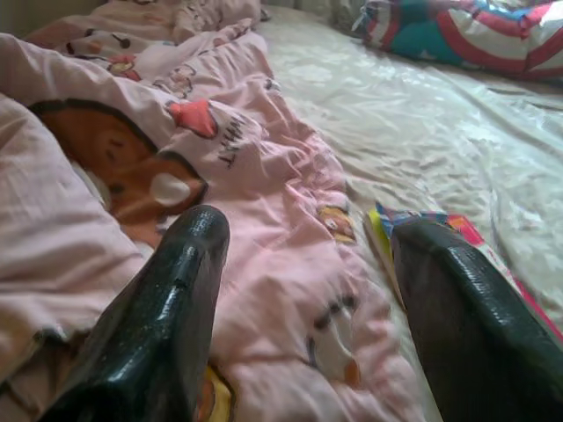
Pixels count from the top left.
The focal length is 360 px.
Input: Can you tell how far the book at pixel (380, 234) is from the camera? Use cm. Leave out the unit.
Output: 41
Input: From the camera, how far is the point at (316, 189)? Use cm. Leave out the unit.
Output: 45
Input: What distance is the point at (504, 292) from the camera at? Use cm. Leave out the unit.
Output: 6
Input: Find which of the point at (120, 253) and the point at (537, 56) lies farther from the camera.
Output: point at (537, 56)
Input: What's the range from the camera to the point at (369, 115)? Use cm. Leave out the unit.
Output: 71
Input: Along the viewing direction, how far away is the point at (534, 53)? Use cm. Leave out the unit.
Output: 101
